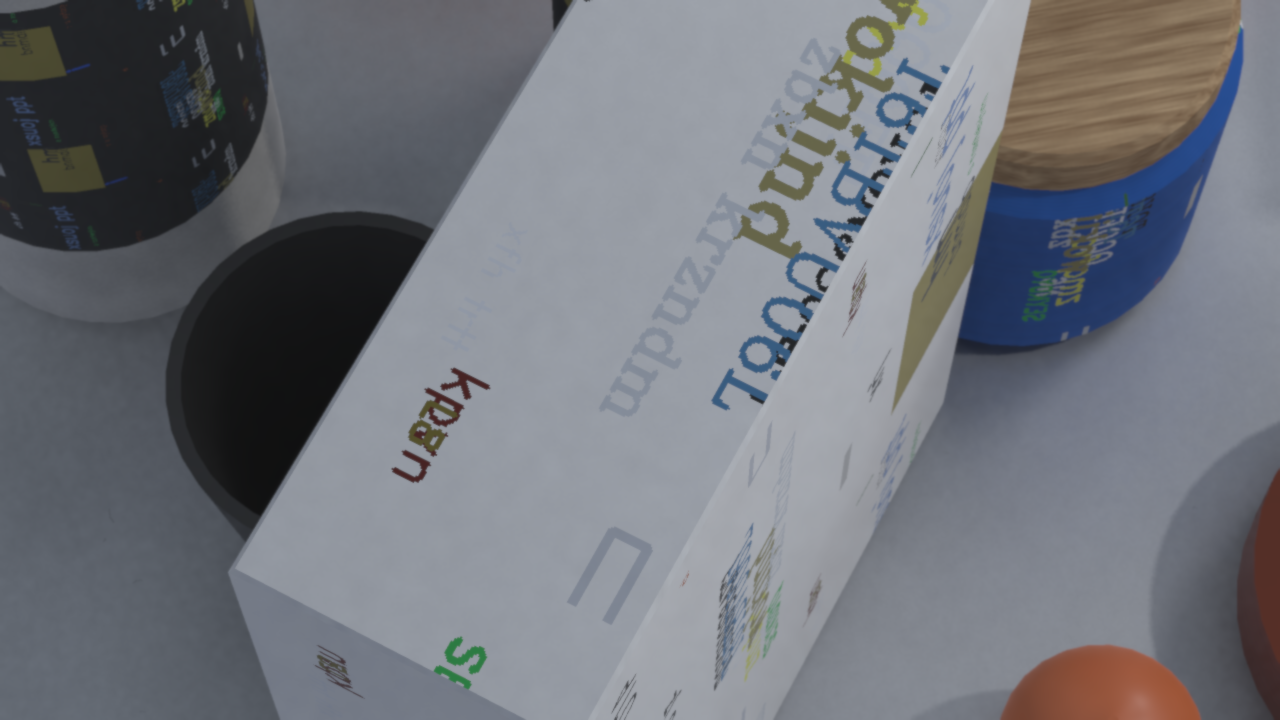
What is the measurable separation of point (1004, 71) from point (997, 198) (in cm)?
10.4

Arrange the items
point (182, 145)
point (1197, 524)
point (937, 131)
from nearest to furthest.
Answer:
point (937, 131) → point (182, 145) → point (1197, 524)

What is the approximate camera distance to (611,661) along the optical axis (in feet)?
1.71

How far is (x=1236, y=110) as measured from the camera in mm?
806

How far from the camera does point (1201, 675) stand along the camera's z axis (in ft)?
2.49

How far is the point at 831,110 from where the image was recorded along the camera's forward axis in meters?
0.55

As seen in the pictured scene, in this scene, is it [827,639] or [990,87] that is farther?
[827,639]

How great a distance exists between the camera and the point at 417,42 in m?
0.81

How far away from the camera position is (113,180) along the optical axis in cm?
72.1

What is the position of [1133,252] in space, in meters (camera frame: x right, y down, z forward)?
(0.103, -0.022, 0.745)

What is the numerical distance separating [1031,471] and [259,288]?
178 mm

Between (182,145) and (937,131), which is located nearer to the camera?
(937,131)

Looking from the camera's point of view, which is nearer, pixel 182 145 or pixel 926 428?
pixel 182 145

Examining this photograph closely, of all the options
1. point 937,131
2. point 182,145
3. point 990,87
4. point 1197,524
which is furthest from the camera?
point 1197,524

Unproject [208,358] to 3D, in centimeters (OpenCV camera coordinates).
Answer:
(-8.5, 0.0, 70.3)

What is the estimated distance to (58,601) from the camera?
2.508 ft

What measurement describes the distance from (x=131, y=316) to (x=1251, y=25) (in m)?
0.26

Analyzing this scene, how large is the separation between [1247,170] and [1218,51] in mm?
98

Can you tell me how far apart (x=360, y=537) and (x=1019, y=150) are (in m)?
0.22

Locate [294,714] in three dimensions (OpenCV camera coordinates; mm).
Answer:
(-57, 59, 591)

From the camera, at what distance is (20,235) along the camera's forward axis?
2.454 feet

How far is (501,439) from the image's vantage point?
0.53m

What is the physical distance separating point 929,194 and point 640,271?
0.239 feet
